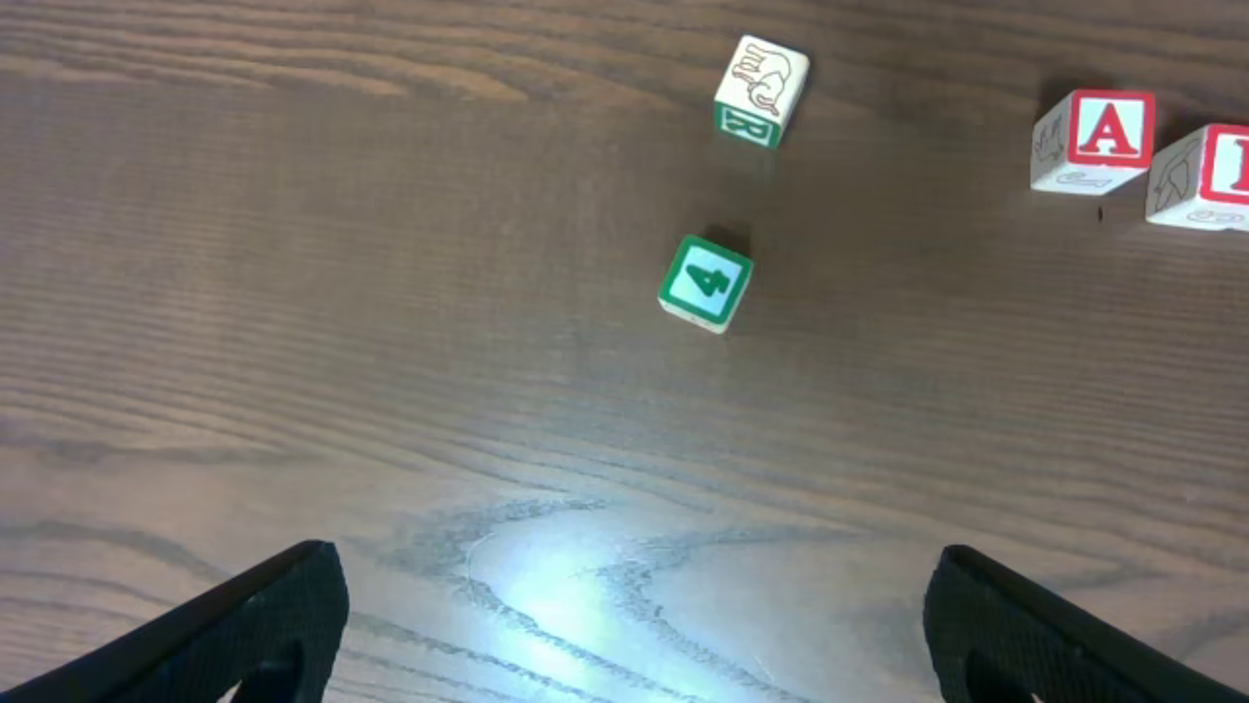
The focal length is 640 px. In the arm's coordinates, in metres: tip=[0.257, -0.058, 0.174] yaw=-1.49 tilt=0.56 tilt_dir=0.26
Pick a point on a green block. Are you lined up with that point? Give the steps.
Green block: pixel (738, 124)
Where the gripper would land: (672, 470)
Gap right in the image ≈ 0.029 m
Gap up in the image ≈ 0.148 m
Image right, in the arm's axes = (cos(yaw), sin(yaw)) = (cos(-1.49), sin(-1.49)) = (0.081, -0.997)
Image up, in the arm's axes = (-sin(yaw), cos(yaw)) = (0.997, 0.081)
Move = gap right × image right + gap up × image up = 0.029 × (0.081, -0.997) + 0.148 × (0.997, 0.081) = (0.150, -0.017) m
New position = tip + move = (0.257, -0.058) + (0.150, -0.017) = (0.407, -0.075) m
Distance to move = √(0.150² + (-0.017)²) = 0.151 m
Lined up (within 0.02 m)? 0.151 ≥ 0.02, so no
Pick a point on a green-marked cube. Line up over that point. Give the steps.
Green-marked cube: pixel (709, 274)
Where the gripper would land: (672, 470)
Gap right in the image ≈ 0.016 m
Gap up in the image ≈ 0.080 m
Image right, in the arm's axes = (cos(yaw), sin(yaw)) = (cos(-1.49), sin(-1.49)) = (0.081, -0.997)
Image up, in the arm's axes = (-sin(yaw), cos(yaw)) = (0.997, 0.081)
Move = gap right × image right + gap up × image up = 0.016 × (0.081, -0.997) + 0.080 × (0.997, 0.081) = (0.081, -0.009) m
New position = tip + move = (0.257, -0.058) + (0.081, -0.009) = (0.338, -0.067) m
Distance to move = √(0.081² + (-0.009)²) = 0.081 m
Lined up before moving (within 0.02 m)? 0.081 ≥ 0.02, so no
